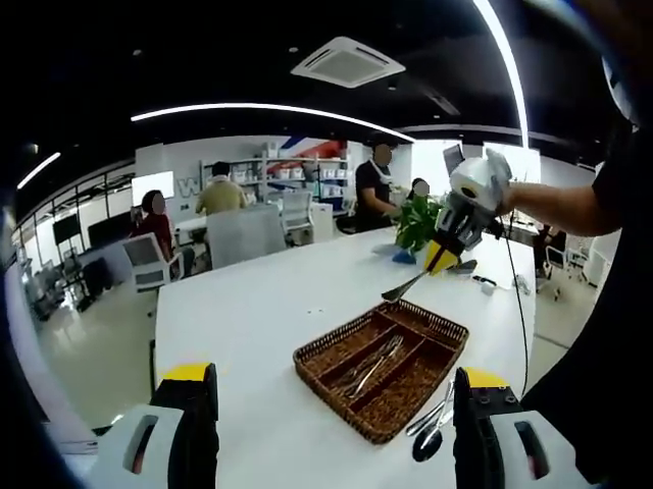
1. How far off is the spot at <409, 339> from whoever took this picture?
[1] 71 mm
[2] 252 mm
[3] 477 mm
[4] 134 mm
3
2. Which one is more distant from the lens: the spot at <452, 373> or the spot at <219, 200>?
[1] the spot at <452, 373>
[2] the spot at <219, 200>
2
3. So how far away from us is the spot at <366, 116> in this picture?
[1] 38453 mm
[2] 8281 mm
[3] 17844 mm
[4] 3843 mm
4
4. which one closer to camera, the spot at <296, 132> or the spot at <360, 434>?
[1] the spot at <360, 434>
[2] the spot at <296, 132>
1
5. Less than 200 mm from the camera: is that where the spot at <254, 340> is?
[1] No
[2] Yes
1
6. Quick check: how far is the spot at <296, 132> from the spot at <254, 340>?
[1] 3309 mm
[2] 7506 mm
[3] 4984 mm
3
